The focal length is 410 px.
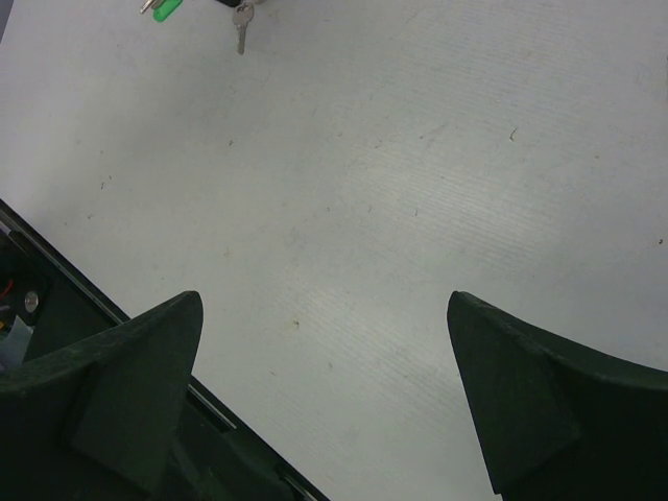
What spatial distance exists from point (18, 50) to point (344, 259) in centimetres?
63.7

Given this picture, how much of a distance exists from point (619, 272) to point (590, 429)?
0.748 ft

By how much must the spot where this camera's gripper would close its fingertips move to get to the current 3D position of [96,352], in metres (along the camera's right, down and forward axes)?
(-0.049, 0.004, -0.060)

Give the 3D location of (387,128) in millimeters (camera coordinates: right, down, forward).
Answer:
(45, -97, 331)

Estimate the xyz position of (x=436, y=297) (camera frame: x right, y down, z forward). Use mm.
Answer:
(77, 36, 302)

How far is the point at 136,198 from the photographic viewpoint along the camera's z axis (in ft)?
1.526

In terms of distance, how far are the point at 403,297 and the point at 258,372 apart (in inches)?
5.94

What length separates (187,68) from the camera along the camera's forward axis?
0.444 metres

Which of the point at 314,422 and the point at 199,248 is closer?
the point at 314,422

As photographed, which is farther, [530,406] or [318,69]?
[318,69]

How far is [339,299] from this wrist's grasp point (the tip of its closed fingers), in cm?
19.0

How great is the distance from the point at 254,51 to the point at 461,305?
1.193ft

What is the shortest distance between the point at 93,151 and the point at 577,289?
1.770 feet

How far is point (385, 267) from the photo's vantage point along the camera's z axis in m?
0.322

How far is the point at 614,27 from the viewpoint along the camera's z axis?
26.5 centimetres

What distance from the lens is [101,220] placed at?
0.491 meters

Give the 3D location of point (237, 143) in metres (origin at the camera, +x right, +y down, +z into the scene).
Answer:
(-0.093, -0.103, 0.402)

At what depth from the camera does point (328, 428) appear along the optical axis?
33.2cm

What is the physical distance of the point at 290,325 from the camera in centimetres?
35.7

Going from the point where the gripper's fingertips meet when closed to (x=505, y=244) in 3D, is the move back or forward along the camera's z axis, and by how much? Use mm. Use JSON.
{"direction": "forward", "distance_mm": 134}

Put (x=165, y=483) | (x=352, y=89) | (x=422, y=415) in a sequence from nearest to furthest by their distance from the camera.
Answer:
(x=422, y=415) → (x=352, y=89) → (x=165, y=483)

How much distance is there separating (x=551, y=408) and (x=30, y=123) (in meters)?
0.723

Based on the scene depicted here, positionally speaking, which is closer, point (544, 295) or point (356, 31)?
point (544, 295)

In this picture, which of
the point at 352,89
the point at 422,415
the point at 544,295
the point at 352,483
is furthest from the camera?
the point at 352,89

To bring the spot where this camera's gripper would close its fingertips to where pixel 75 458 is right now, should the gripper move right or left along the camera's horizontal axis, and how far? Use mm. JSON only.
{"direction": "left", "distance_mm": 44}

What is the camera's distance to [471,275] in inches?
11.50

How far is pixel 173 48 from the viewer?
17.99 inches
